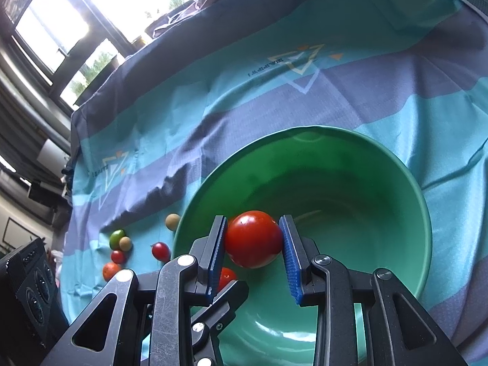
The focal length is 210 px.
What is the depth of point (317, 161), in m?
0.204
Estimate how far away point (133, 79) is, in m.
0.519
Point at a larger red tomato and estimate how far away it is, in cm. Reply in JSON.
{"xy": [254, 239], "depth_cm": 9.8}
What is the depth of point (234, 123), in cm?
36.6
